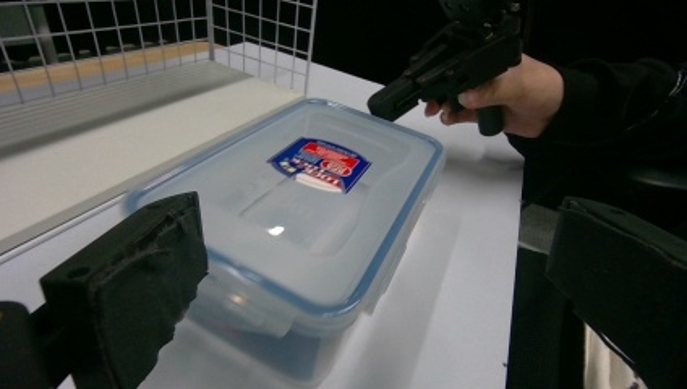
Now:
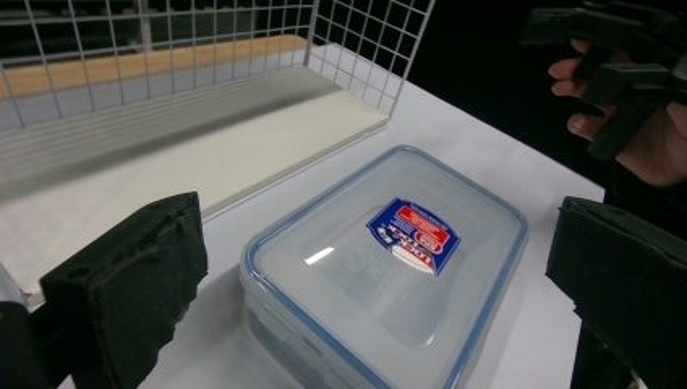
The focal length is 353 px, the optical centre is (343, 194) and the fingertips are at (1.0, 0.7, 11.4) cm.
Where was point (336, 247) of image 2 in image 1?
[233, 181]
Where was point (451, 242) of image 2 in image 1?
[361, 166]
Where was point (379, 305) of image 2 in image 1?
[282, 225]
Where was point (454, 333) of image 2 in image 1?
[369, 236]
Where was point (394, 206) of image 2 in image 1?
[299, 144]
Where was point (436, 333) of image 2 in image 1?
[348, 239]
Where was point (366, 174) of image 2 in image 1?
[267, 123]
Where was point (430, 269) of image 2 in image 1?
[338, 189]
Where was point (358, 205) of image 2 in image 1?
[260, 147]
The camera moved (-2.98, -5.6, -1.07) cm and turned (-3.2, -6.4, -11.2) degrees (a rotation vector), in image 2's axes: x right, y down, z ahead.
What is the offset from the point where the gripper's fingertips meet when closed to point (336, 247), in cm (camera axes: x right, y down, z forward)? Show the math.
Match in image 1: (233, 181)
Lens distortion: small
With the camera's turn undone = (233, 181) rotated by (3.2, 6.4, 11.2) degrees = (281, 145)
Disparity in y = 145 - 247 = -102 px
Pixels from centre = 145 - 194 = -49 px
Depth = (focal length * move down - pixels from centre * move ahead) / disparity = (353 * (-5.6) - (-49) * (-1.07)) / (-102) = (-1976.8 - 52.43) / (-102) = -2029.23 / (-102) = 19.9 cm
Right of the camera = (x - centre x) * depth / focal length = (336 - 343) * 19.9 / 353 = -0.4 cm
Down from the camera = (y - centre y) * depth / focal length = (247 - 194) * 19.9 / 353 = 3.0 cm
From the fingertips = (right, down, depth) - fingertips = (-0.4, 3.0, 19.9) - (1.0, 0.7, 11.4) = (-1.4, 2.3, 8.5) cm
Between the fingers? no
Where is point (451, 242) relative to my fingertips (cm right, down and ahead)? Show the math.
Match in image 1: (361, 166)
Lens distortion: small
With the camera's turn undone = (361, 166) rotated by (3.2, 6.4, 11.2) degrees = (408, 154)
Disparity in y = 154 - 242 = -88 px
Pixels from centre = 154 - 194 = -40 px
Depth = (focal length * move down - pixels from centre * move ahead) / disparity = (353 * (-5.6) - (-40) * (-1.07)) / (-88) = (-1976.8 - 42.8) / (-88) = -2019.6 / (-88) = 22.9 cm
Right of the camera = (x - centre x) * depth / focal length = (451 - 343) * 22.9 / 353 = 7.0 cm
Down from the camera = (y - centre y) * depth / focal length = (242 - 194) * 22.9 / 353 = 3.1 cm
From the fingertips = (right, down, depth) - fingertips = (7.0, 3.1, 22.9) - (1.0, 0.7, 11.4) = (6.0, 2.4, 11.5) cm
Between the fingers? no
